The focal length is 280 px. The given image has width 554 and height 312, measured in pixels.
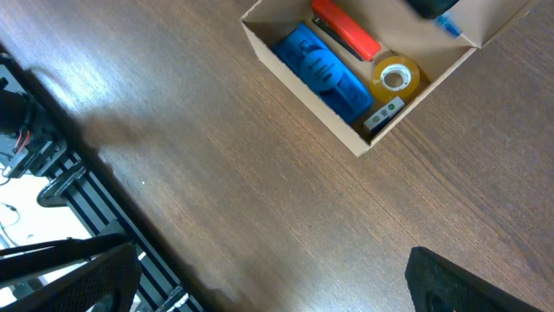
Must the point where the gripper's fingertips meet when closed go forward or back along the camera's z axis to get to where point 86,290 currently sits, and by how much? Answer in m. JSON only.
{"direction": "back", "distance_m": 0.026}

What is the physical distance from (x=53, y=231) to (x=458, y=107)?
594 millimetres

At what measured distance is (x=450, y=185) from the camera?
341 millimetres

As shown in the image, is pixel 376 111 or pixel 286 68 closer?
pixel 286 68

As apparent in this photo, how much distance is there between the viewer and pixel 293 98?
1.261 feet

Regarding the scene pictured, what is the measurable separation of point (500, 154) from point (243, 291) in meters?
0.363

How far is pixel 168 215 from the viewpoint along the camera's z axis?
15.52 inches

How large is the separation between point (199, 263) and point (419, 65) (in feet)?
1.255

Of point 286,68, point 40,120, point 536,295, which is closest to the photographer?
point 286,68

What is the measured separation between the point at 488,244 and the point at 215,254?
33.6 centimetres

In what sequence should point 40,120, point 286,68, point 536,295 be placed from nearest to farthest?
point 286,68 → point 536,295 → point 40,120

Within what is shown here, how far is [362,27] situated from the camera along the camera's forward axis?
0.381 metres

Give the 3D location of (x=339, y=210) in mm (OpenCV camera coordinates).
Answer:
(83, 70, 359)

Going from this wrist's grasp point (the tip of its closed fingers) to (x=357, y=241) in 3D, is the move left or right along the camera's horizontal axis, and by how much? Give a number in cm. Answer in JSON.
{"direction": "right", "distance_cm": 10.5}

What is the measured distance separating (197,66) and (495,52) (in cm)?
39.6

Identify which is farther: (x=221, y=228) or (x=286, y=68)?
(x=221, y=228)

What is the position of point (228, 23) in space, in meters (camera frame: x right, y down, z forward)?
(-0.068, -0.193, 0.412)

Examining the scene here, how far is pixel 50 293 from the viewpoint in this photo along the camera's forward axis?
61 mm

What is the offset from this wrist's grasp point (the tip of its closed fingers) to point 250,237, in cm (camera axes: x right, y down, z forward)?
(-3.1, 7.4, 27.8)

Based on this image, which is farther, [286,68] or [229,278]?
[229,278]

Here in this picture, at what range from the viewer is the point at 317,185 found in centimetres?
36.7

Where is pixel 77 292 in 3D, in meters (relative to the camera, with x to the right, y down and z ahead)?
(-0.047, 0.032, 0.066)

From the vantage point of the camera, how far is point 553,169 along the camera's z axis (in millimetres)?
325

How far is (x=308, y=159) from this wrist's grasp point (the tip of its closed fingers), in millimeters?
282

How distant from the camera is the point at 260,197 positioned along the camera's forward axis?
0.377 m

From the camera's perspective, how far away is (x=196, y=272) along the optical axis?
1.243 feet

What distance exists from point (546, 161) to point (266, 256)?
0.356m
